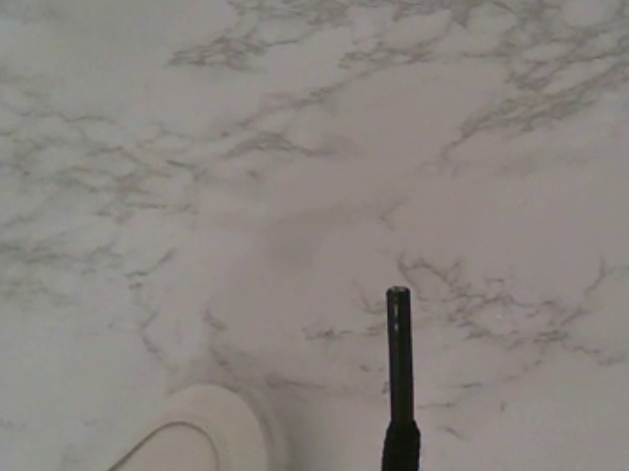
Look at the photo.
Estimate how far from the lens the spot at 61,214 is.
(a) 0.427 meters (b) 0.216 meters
a
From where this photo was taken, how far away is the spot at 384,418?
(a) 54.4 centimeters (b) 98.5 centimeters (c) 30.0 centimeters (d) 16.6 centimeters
c
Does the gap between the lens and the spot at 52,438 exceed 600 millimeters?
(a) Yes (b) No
b
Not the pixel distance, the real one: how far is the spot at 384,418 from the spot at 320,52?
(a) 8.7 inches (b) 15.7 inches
a
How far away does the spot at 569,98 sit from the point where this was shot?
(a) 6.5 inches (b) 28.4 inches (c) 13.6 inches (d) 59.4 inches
c
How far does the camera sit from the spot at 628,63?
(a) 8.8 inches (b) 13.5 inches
b
